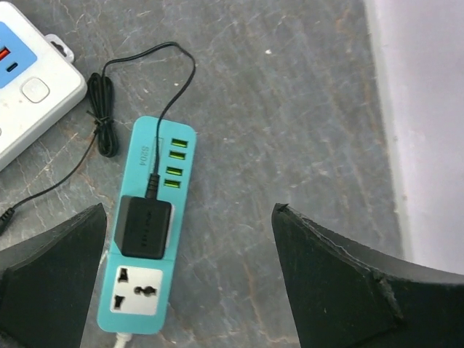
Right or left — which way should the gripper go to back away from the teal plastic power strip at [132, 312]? right
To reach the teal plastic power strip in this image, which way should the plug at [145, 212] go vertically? down
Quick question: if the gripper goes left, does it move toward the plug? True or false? true
